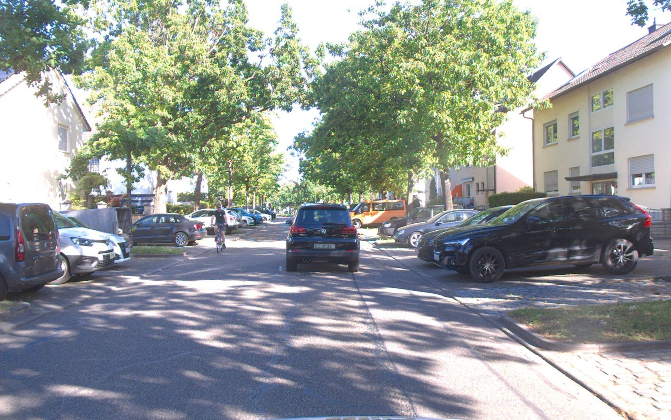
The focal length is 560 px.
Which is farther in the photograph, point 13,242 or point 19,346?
point 13,242

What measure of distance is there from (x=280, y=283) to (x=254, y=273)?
6.64 ft

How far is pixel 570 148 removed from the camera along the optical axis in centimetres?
3096

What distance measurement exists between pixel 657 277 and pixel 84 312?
10.7 metres

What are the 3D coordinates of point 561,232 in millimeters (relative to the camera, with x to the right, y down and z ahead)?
(4594, 515, 11763)

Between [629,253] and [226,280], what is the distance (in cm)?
881

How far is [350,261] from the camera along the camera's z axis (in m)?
13.9

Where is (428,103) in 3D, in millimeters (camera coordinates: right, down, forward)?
(3650, -4066, 23432)

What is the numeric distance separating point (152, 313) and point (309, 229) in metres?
5.12

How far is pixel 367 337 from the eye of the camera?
6.85 m

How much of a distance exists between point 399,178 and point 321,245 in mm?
33217

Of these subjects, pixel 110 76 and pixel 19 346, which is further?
pixel 110 76

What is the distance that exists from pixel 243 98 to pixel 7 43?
18687mm

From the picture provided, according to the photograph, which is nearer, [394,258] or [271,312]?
[271,312]

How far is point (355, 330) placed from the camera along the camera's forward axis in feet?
23.4

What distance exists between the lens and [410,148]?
81.9 ft

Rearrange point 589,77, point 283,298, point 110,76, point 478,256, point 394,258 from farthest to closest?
1. point 589,77
2. point 110,76
3. point 394,258
4. point 478,256
5. point 283,298

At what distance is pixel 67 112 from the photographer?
31805 mm

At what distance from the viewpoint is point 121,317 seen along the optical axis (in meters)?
8.48

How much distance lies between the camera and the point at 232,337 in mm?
6903

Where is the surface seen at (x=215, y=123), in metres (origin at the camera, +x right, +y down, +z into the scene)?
(-6.06, -3.82, 27.33)

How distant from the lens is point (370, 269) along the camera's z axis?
14.6 m

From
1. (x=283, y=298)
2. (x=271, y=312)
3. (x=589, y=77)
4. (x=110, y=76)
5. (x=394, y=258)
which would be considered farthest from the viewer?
(x=589, y=77)
